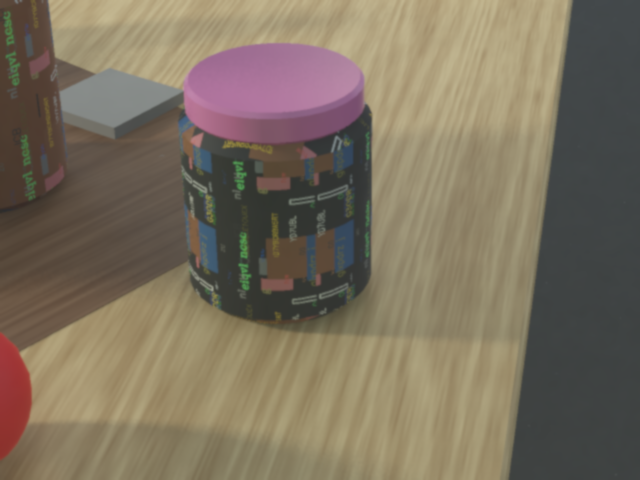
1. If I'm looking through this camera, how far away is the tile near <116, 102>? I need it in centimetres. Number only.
81.0
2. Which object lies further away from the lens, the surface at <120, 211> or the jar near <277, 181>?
surface at <120, 211>
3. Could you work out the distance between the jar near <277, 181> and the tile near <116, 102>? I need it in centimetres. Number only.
26.3
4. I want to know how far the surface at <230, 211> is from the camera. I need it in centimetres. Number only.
58.7
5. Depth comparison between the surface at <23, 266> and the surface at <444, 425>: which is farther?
surface at <23, 266>
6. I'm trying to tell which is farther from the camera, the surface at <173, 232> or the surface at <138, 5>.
surface at <138, 5>
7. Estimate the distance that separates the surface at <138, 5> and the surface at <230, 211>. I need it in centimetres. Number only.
42.4
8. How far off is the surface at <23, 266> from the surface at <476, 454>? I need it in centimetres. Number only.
25.3
